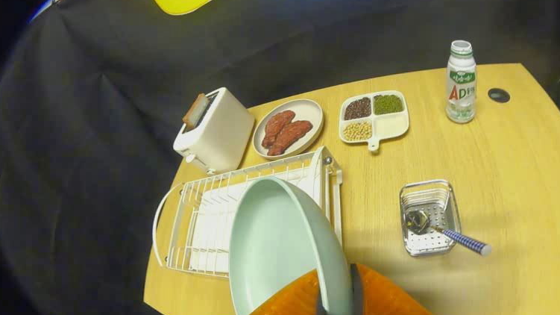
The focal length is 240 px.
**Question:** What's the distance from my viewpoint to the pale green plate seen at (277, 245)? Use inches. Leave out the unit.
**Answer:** 8.4

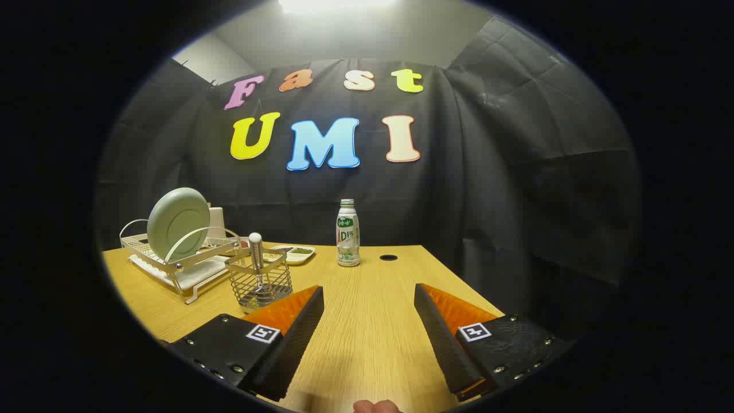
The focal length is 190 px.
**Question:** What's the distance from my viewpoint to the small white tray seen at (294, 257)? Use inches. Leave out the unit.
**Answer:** 19.4

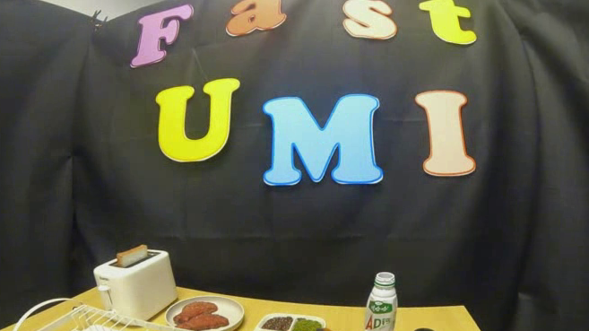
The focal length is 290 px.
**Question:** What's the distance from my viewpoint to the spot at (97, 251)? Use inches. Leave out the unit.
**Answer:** 37.1

